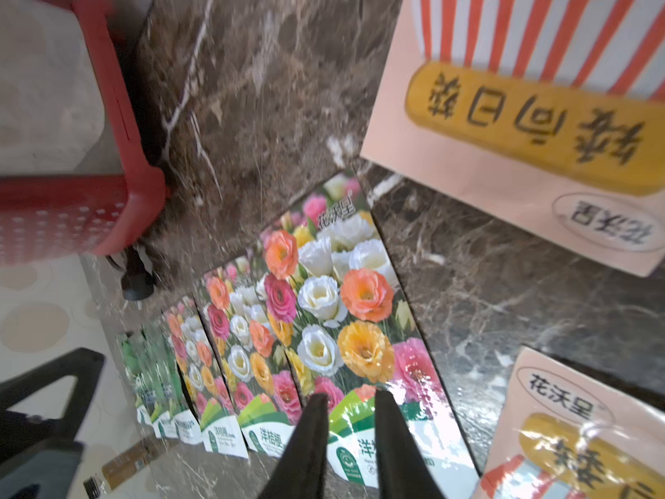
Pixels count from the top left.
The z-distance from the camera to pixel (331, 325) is 7.0 inches.
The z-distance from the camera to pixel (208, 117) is 8.7 inches.
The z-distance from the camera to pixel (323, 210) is 6.3 inches.
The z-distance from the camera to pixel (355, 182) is 5.7 inches.
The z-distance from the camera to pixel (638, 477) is 3.6 inches.
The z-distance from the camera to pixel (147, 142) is 11.9 inches.
